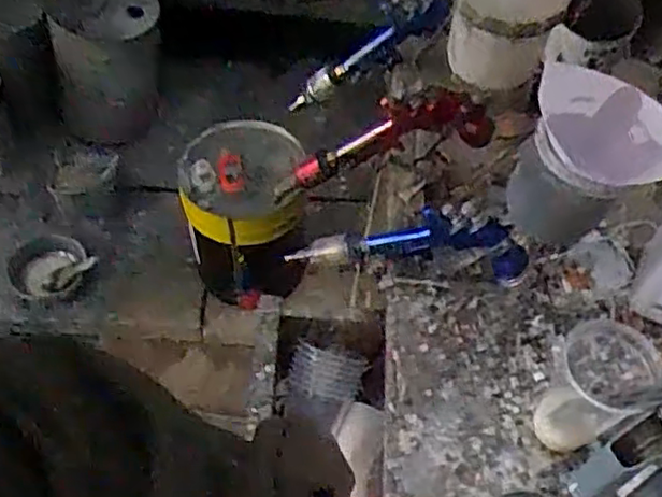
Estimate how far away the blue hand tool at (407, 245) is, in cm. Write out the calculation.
Edge pixels: (286, 255), (519, 280)
True span parallel to the image plane ≈ 26.7 cm
Span in pixels = sqrt((519 - 286)^2 + (280 - 255)^2) = 234 px
Focal length ≈ 720 px
Depth = focal length * true span / span in pixels = 720 * 26.7 / 234 = 82.2 cm
